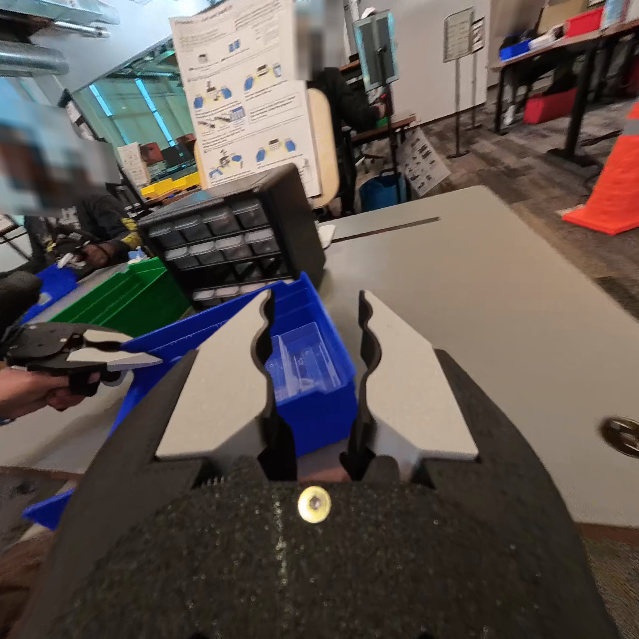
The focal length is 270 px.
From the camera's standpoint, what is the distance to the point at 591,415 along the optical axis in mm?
235

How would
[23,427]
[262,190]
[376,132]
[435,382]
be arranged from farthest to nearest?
[376,132] → [23,427] → [262,190] → [435,382]

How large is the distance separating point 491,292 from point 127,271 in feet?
2.720

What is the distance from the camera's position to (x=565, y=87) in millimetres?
3134

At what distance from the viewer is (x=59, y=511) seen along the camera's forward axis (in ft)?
0.684

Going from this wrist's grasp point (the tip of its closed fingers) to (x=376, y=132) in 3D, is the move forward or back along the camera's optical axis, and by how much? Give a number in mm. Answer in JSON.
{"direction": "forward", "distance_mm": 1874}

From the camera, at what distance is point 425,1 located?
169.04 inches

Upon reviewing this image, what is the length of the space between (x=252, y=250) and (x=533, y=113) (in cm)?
464.6

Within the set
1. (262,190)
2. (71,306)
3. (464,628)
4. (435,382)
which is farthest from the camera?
(71,306)

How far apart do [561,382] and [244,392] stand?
1.055 ft

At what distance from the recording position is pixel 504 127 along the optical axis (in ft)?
12.042

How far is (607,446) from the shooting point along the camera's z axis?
21.4 cm

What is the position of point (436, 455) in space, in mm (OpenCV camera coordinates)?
(27, 31, 62)

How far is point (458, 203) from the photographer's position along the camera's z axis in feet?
2.168

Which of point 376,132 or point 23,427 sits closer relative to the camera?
point 23,427

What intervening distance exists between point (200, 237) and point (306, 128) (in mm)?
341

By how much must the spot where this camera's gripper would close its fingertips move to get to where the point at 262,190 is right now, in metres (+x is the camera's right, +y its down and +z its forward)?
(-0.079, -0.165, 0.221)

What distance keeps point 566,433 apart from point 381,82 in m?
2.075

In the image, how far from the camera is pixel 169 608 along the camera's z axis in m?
0.038

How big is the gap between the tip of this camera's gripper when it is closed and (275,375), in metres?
0.240

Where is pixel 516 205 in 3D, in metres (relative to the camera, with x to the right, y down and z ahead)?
(1.387, -0.802, 1.885)

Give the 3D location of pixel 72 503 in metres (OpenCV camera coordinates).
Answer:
(-0.049, 0.037, 0.053)

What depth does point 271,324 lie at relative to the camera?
0.407ft

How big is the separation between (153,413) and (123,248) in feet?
4.761

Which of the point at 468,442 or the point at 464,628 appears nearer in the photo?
the point at 464,628

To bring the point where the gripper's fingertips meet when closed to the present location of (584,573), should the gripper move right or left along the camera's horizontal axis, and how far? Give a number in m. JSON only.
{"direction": "right", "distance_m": 0.045}

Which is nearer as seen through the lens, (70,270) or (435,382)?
(435,382)
